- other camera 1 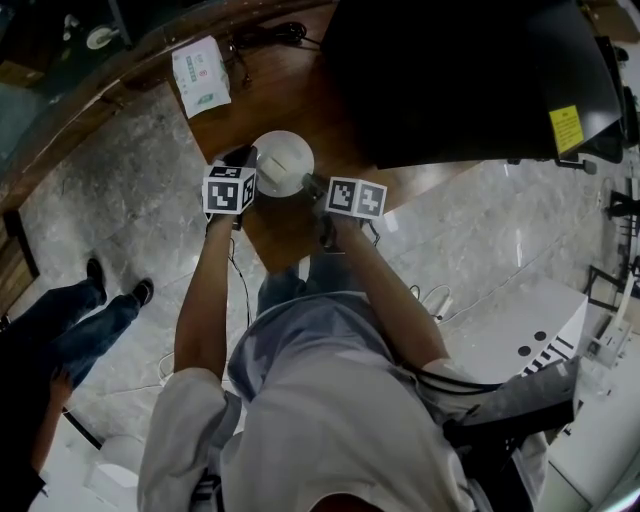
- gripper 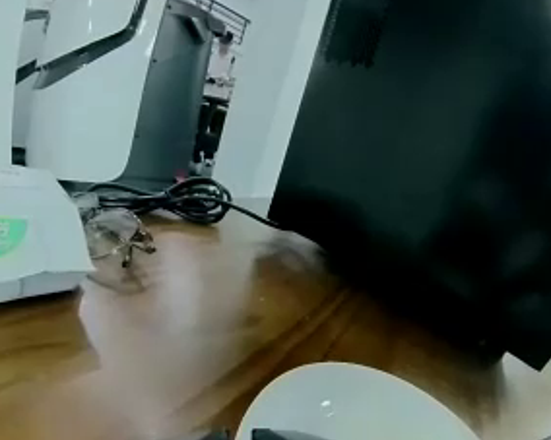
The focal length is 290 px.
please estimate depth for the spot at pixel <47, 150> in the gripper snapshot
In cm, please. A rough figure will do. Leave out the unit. 102
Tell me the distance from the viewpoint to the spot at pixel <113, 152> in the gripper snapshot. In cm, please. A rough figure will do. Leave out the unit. 112
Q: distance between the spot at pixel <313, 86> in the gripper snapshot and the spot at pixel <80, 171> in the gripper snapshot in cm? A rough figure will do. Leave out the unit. 109
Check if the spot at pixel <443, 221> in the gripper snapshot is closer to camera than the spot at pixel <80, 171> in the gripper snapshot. yes
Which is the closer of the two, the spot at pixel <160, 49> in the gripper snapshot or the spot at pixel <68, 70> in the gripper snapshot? spot at pixel <68, 70> in the gripper snapshot
